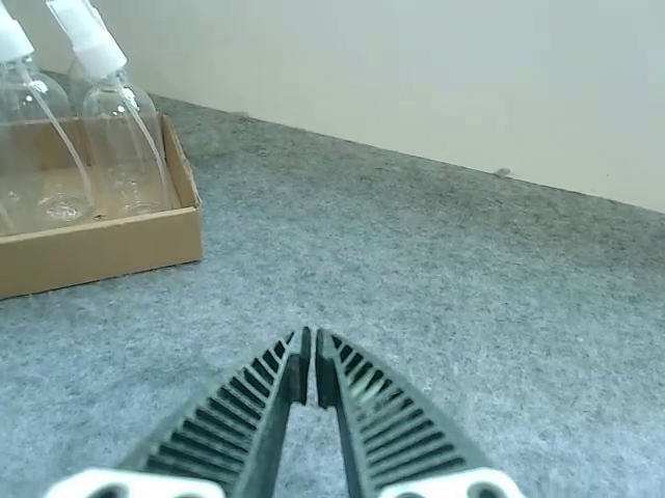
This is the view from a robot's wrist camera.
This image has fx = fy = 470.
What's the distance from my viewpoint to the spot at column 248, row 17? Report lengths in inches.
17.1 in
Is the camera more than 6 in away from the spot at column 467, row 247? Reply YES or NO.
YES
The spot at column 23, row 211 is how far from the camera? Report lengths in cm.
32.9 cm
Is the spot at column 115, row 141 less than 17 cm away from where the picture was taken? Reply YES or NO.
NO
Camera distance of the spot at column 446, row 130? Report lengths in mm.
434 mm
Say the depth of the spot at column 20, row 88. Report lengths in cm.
27.1 cm
